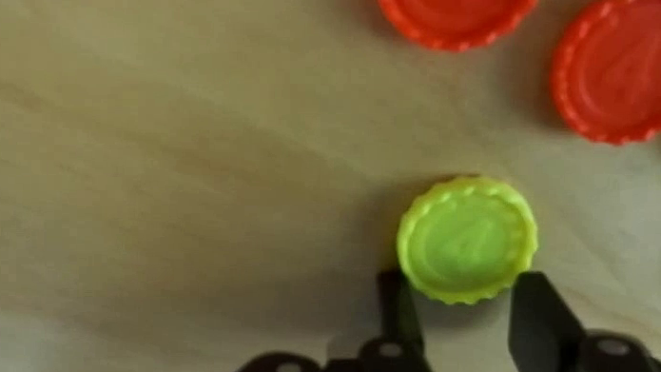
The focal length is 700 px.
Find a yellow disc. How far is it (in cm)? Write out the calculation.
Position in the image: (467, 238)
Edges: (396, 240), (537, 240)
Size in pixels = 537 - 396 = 141 px
Real size ≈ 3.3 cm
Depth = focal length * real size / size in pixels = 700 * 3.3 / 141 = 16.4 cm
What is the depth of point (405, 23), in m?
0.131
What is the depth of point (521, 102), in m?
0.147
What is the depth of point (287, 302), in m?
0.172
